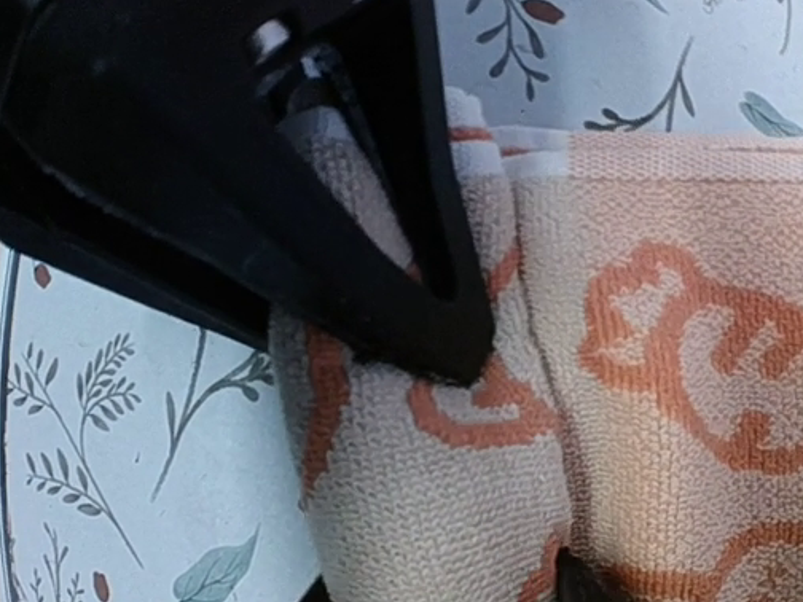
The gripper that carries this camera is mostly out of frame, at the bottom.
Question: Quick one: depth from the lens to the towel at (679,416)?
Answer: approximately 10 cm

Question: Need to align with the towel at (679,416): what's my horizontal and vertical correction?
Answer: right 4 cm; up 3 cm

